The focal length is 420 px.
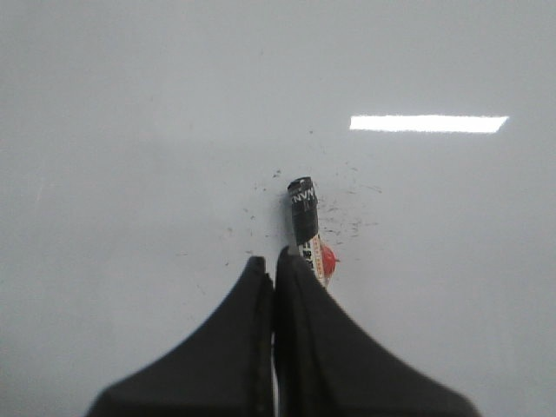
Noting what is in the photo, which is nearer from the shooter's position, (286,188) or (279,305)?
(279,305)

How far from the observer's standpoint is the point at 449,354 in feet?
1.094

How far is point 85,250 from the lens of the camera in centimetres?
35.1

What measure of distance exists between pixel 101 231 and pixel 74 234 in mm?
23

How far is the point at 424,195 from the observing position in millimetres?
323

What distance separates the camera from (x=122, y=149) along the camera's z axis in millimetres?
339

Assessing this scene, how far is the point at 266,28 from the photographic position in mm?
316

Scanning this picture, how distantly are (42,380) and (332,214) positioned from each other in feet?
0.938

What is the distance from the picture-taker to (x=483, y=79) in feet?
1.015

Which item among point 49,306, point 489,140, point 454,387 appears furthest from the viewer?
point 49,306

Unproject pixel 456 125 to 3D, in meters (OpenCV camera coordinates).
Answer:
(0.131, -0.047, 0.315)

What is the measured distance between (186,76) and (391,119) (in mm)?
159

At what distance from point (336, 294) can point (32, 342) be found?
0.854 feet

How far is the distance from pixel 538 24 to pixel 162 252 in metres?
0.326

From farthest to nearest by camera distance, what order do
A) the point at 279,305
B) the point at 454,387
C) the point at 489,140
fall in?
1. the point at 454,387
2. the point at 489,140
3. the point at 279,305

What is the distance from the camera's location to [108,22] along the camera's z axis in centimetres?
32.4

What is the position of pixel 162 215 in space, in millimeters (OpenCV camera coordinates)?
(-93, 21, 343)

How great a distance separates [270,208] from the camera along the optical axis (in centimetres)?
33.5

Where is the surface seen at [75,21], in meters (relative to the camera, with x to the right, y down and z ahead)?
(-0.154, -0.127, 0.325)

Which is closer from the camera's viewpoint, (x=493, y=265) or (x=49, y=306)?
(x=493, y=265)

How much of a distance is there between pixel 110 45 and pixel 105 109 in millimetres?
49

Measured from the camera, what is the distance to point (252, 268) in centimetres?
11.4

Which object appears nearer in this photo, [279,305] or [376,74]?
[279,305]
